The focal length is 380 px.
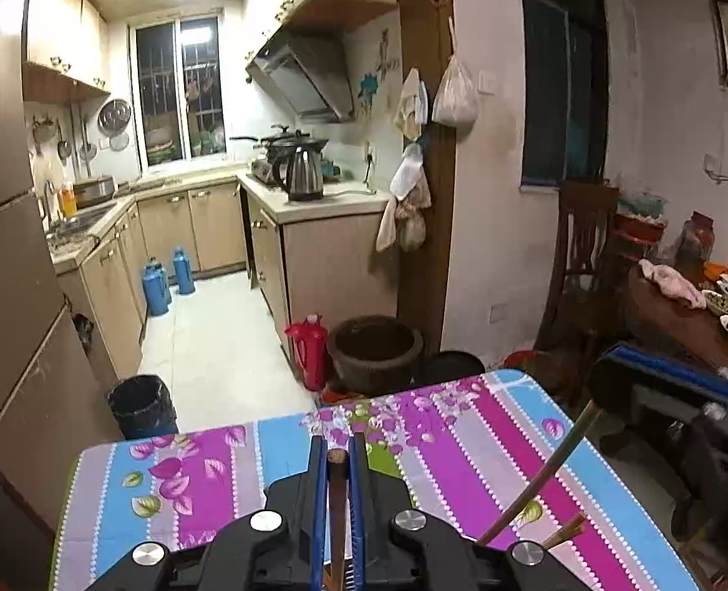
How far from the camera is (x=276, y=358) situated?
195.2 centimetres

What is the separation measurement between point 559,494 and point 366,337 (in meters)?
1.291

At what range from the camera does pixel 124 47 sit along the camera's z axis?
217.3 centimetres

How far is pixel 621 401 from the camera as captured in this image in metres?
0.096

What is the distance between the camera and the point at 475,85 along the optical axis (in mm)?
1197

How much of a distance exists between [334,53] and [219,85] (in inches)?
60.06

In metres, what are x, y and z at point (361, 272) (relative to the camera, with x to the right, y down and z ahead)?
(-0.010, -0.103, 1.686)

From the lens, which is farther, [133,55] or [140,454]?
[133,55]

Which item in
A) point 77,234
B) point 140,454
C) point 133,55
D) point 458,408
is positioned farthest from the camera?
point 133,55

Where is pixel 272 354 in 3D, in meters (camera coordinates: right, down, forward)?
(-0.488, 0.310, 1.989)

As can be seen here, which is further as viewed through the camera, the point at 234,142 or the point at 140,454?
the point at 234,142

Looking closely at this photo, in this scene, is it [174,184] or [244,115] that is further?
[244,115]

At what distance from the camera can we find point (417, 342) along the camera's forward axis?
1499mm

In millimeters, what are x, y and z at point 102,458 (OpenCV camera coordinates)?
(-392, 234, 439)

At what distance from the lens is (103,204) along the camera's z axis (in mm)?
2184

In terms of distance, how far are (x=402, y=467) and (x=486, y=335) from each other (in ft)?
4.535

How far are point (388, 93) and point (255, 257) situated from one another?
144.1 centimetres

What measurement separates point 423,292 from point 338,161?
1083 millimetres

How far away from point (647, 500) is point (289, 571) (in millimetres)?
1663

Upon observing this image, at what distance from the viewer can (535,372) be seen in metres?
1.636

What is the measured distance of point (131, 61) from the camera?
2.284m

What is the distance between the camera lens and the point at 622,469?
3.885 feet

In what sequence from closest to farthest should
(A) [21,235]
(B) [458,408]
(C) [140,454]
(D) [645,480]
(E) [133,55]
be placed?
(C) [140,454], (B) [458,408], (A) [21,235], (D) [645,480], (E) [133,55]
